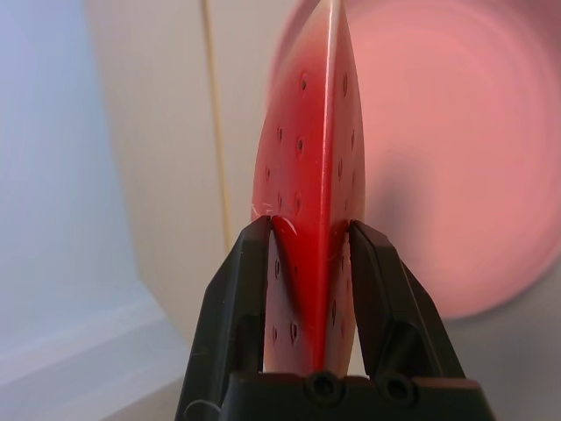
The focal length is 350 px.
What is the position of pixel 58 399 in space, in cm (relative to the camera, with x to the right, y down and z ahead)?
(-47.5, 40.0, 73.5)

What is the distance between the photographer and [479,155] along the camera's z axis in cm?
15.3

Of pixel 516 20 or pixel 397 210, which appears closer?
pixel 516 20

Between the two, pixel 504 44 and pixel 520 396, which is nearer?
pixel 504 44

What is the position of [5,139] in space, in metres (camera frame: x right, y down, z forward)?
(-0.536, -0.143, 0.670)

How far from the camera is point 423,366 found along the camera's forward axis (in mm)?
71

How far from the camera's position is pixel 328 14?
9.2 centimetres

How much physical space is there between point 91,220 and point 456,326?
854 mm

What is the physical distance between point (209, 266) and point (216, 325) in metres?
0.427

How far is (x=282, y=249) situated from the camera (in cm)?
11.1

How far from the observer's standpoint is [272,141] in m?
0.126

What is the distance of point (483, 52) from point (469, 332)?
0.138 metres

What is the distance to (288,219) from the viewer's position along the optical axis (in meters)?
0.108

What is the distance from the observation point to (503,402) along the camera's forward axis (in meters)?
0.177

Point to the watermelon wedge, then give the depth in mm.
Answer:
(311, 167), 96 mm

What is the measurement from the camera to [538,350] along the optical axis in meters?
0.157

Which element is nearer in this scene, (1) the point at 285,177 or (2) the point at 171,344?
(1) the point at 285,177

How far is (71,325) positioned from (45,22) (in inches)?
28.23
